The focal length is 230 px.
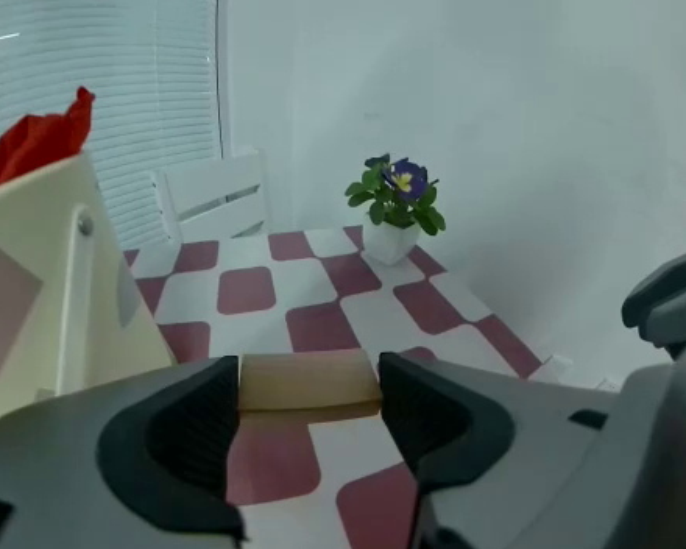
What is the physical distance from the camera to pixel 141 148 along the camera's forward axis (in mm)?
372

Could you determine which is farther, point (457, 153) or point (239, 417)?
point (457, 153)

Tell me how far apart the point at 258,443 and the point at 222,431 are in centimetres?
10.6

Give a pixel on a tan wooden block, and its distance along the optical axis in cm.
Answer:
[306,382], 9.7 cm

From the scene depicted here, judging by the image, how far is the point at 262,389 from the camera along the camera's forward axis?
0.303ft

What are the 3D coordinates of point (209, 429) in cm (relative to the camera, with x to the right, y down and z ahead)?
(-4.1, 5.2, 6.3)

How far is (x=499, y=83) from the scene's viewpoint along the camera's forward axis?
40.3 centimetres

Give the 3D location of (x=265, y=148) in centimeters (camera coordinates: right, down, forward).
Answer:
(-24.3, -40.4, 66.2)

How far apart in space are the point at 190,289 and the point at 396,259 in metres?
0.285

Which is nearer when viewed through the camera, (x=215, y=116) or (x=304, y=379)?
(x=304, y=379)

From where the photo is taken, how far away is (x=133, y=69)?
0.871 ft

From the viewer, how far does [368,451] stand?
0.157 meters

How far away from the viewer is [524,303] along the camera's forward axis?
0.632 m

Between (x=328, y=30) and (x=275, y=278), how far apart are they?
761mm

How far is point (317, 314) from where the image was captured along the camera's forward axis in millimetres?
259

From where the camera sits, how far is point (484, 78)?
41.4 cm

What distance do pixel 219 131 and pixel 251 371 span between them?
66.8 cm

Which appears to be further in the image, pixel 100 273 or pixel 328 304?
pixel 328 304
